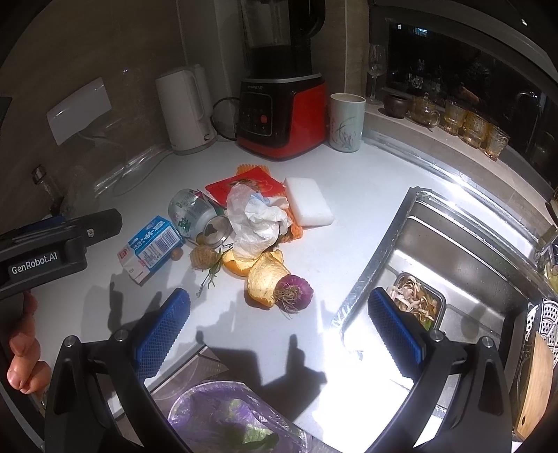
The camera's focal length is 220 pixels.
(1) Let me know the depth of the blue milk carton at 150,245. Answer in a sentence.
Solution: From the viewpoint of this photo, the blue milk carton at 150,245 is 11.2 in away.
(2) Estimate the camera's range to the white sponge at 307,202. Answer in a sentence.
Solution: In camera coordinates, the white sponge at 307,202 has a depth of 13.4 in.
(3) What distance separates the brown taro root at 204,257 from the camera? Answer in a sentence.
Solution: The estimated depth of the brown taro root at 204,257 from the camera is 11.5 in.
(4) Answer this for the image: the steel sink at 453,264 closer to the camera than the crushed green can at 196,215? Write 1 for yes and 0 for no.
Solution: 0
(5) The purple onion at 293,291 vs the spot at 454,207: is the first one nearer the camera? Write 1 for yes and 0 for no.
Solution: 1
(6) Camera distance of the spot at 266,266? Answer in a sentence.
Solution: The distance between the lens and the spot at 266,266 is 10.6 in.
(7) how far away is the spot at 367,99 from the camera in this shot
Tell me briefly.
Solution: The depth of the spot at 367,99 is 21.6 in.
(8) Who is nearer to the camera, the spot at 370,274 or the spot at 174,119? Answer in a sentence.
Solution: Of the spot at 370,274 and the spot at 174,119, the camera is closer to the spot at 370,274.
